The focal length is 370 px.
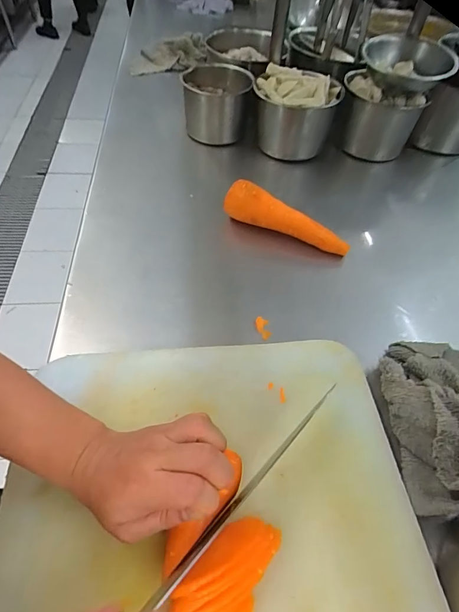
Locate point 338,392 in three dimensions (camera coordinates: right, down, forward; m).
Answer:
(0.109, 0.086, 0.373)

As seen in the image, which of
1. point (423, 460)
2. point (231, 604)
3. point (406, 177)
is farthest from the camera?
point (406, 177)

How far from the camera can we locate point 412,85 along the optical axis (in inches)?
24.46

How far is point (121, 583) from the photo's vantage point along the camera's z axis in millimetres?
285

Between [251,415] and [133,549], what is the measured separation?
14.7cm

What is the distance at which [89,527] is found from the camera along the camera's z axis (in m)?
0.31

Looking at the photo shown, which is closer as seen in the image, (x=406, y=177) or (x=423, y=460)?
(x=423, y=460)

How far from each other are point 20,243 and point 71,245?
0.26 m

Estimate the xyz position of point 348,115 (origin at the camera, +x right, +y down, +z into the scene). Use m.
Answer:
(0.221, -0.353, 0.693)

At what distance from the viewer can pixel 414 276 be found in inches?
20.99

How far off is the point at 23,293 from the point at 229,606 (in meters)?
1.44

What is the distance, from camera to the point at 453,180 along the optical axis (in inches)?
28.00

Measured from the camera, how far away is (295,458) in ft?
1.12

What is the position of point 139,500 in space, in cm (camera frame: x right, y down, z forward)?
(-6.0, 13.0, 25.0)

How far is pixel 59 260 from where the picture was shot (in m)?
1.62

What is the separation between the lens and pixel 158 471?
256 mm

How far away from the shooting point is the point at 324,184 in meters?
0.70

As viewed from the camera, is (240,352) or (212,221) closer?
(240,352)

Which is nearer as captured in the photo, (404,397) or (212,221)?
(404,397)

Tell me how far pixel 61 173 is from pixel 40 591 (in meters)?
2.05

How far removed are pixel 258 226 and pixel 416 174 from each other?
37.6 cm

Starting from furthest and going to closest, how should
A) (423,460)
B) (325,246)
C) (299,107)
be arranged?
(299,107), (325,246), (423,460)

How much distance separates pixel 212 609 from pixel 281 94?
27.53 inches
